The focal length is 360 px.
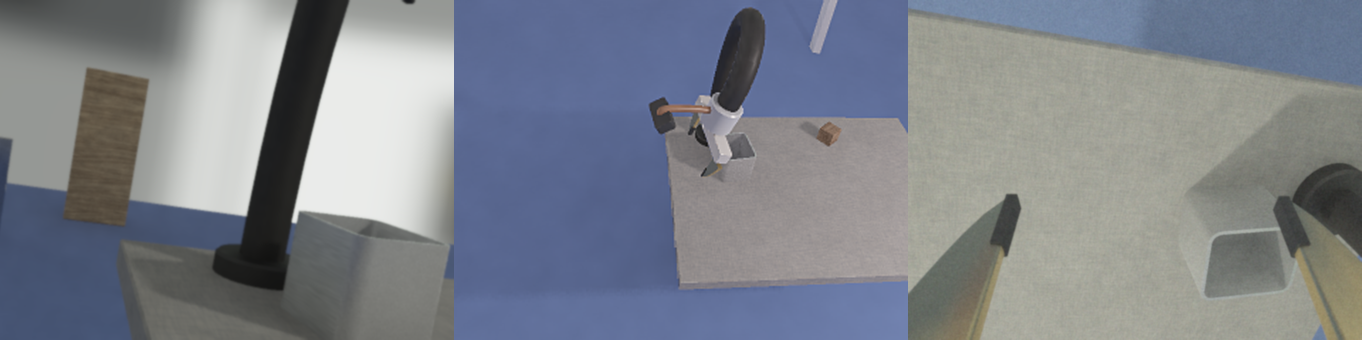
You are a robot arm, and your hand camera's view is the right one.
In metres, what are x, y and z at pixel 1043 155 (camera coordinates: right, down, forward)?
(-0.087, -0.015, 0.346)

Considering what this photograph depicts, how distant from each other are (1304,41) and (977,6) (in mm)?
819

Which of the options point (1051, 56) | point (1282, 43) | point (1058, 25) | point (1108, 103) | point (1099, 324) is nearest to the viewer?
point (1051, 56)

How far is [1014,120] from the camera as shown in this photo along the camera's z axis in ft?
1.072

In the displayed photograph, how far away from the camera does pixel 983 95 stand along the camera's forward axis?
1.026ft

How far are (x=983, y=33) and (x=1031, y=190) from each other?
14.8 cm

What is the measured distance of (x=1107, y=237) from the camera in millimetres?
401

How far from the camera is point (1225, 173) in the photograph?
0.389 metres

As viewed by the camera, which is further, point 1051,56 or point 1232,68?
point 1232,68

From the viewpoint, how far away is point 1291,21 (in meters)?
0.943

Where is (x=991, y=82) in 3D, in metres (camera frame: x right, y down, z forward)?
(-0.122, -0.075, 0.309)

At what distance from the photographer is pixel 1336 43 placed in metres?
0.989

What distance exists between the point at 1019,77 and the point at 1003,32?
0.037 metres

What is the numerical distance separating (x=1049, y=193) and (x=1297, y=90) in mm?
268

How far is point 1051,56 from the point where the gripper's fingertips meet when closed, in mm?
207

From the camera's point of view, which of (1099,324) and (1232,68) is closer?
(1232,68)

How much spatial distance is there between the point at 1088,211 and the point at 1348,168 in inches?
11.23

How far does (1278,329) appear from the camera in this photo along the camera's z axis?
524mm

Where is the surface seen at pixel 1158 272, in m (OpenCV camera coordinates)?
(0.029, 0.123, 0.437)

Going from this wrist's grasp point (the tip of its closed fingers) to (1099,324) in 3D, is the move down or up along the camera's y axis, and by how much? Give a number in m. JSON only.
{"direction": "down", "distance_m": 0.182}

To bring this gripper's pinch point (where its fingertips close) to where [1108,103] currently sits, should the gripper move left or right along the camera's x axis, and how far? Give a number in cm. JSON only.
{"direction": "left", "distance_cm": 3.0}

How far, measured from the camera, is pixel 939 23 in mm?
283

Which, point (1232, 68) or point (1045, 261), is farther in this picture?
point (1045, 261)

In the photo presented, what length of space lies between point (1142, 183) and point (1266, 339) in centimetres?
33.5

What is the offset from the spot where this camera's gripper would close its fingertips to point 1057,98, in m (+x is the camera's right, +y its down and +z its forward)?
(-0.075, -0.077, 0.174)

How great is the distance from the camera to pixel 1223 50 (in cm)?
94.8

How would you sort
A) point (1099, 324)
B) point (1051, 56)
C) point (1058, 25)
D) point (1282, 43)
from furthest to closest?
point (1282, 43) > point (1058, 25) > point (1099, 324) > point (1051, 56)
